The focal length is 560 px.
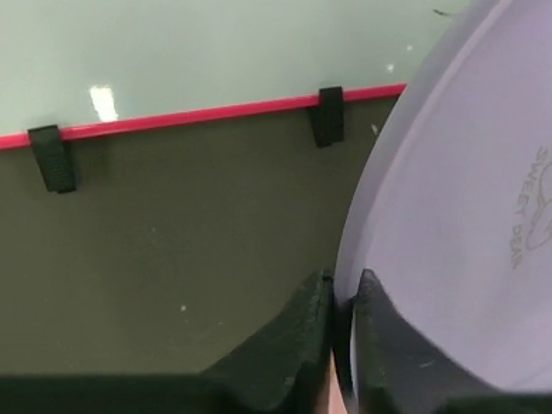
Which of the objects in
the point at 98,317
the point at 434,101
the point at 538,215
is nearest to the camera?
the point at 434,101

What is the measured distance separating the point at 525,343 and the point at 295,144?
0.180 metres

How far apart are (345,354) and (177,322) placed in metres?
0.186

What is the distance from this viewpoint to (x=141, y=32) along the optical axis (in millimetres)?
268

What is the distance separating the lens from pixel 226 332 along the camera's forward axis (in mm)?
304

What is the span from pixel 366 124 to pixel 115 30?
0.154 m

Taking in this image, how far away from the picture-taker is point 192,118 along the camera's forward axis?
291 millimetres

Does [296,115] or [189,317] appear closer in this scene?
[189,317]

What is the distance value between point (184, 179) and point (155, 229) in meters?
0.031

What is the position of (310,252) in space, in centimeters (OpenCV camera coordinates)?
(2.1, 2.6, 32.1)

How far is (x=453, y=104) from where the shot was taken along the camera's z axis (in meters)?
0.129

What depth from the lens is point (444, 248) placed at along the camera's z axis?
0.512ft

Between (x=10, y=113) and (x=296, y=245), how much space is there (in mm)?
157

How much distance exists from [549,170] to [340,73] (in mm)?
163

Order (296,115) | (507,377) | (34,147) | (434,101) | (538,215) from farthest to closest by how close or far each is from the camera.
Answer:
1. (296,115)
2. (34,147)
3. (507,377)
4. (538,215)
5. (434,101)

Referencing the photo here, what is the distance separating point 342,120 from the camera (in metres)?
0.308

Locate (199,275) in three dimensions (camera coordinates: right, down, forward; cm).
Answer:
(-4.1, 3.7, 30.8)

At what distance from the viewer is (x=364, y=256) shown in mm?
126

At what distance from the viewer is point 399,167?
0.113 metres

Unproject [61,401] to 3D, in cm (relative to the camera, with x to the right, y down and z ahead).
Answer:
(-1.3, 1.2, 3.5)

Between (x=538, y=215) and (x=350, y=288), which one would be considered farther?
(x=538, y=215)

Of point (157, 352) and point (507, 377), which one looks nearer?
point (507, 377)

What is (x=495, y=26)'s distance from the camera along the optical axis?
0.400 feet
